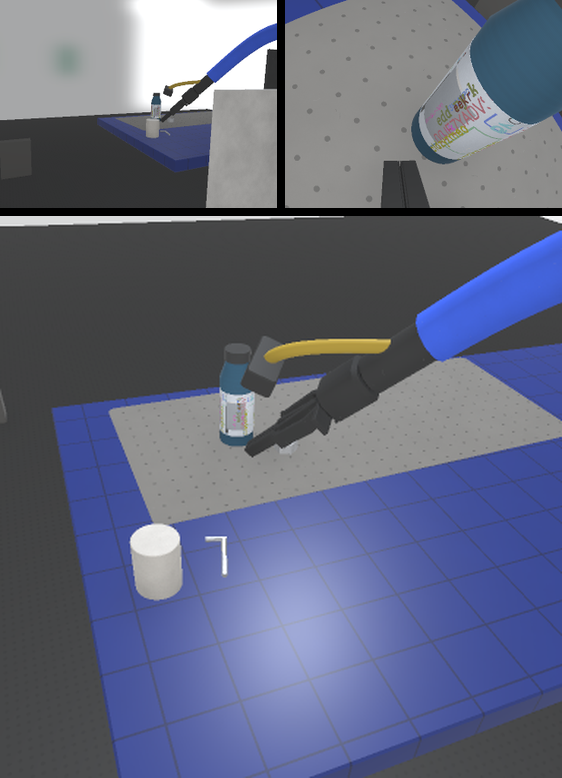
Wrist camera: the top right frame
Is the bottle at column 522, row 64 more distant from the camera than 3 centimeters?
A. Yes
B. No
A. Yes
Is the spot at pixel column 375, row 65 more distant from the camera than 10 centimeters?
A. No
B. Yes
B. Yes
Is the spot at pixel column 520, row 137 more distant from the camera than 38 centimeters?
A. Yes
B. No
B. No
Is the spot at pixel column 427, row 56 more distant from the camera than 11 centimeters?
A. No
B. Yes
B. Yes
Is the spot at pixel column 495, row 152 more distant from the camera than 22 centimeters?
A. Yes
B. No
B. No
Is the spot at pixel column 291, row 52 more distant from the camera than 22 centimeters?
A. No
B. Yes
A. No
